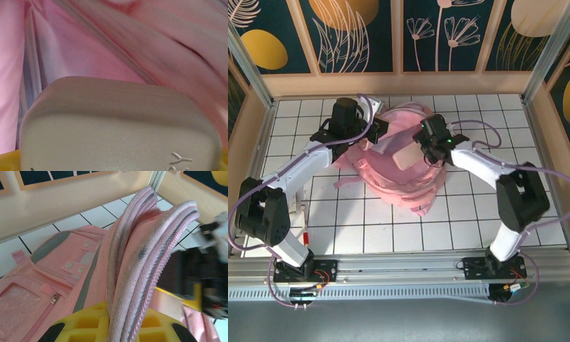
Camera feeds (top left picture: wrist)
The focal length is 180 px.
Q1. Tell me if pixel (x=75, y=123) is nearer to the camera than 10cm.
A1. Yep.

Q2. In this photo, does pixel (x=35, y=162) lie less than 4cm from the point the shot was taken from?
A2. Nope.

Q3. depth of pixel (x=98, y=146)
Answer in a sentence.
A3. The distance between the lens and pixel (x=98, y=146) is 5.8cm.

